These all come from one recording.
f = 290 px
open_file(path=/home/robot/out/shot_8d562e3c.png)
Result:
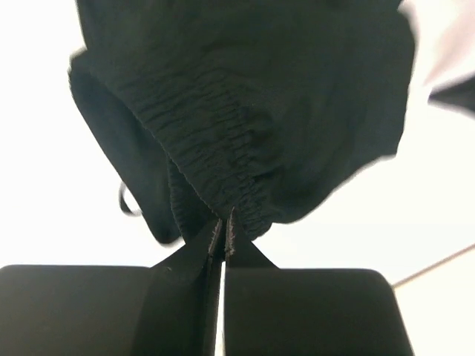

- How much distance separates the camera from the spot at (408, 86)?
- 272 mm
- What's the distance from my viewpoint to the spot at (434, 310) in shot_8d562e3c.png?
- 504 mm
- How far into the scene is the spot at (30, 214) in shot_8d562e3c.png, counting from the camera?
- 244 mm
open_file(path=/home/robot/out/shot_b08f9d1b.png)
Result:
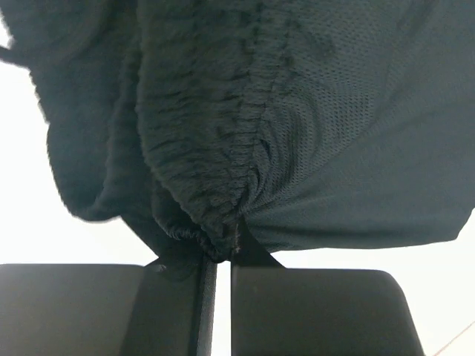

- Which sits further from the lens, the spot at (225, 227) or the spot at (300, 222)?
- The spot at (300, 222)
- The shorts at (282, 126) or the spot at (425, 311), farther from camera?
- The spot at (425, 311)
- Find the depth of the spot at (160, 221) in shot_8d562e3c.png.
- 249 mm
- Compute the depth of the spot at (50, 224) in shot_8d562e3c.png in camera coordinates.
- 253 mm
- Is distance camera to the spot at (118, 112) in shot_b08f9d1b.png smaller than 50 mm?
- No
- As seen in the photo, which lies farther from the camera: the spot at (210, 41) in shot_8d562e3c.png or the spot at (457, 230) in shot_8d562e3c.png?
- The spot at (457, 230) in shot_8d562e3c.png
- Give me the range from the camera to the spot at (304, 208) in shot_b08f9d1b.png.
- 153 mm
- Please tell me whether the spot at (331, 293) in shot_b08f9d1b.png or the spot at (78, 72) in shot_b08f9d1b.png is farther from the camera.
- The spot at (78, 72) in shot_b08f9d1b.png
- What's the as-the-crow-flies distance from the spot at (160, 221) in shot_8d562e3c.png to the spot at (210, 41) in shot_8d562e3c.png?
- 149 mm
